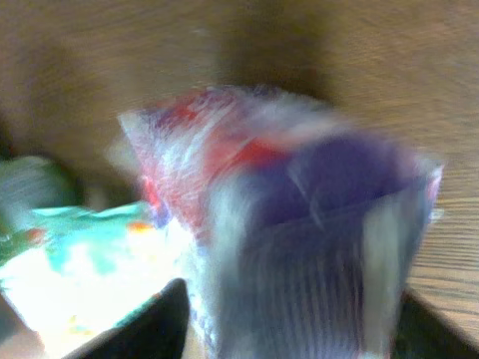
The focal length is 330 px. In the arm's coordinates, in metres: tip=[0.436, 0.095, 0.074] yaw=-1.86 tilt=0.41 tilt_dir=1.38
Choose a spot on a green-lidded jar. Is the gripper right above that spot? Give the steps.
Green-lidded jar: at (26, 184)
Where the gripper would land: (347, 181)
Offset right in the picture ≈ -0.218 m
Offset up in the picture ≈ -0.033 m
Picture right, in the arm's axes = (cos(yaw), sin(yaw)) = (cos(-1.86), sin(-1.86)) = (-0.285, -0.958)
Picture up, in the arm's axes = (-sin(yaw), cos(yaw)) = (0.958, -0.285)
Move = offset right × picture right + offset up × picture up = -0.218 × (-0.285, -0.958) + (-0.033) × (0.958, -0.285) = (0.031, 0.218) m
New position = tip + move = (0.436, 0.095) + (0.031, 0.218) = (0.467, 0.313) m
Length of the move = √(0.031² + 0.218²) = 0.220 m
Lined up (within 0.02 m)? 0.220 ≥ 0.02, so no
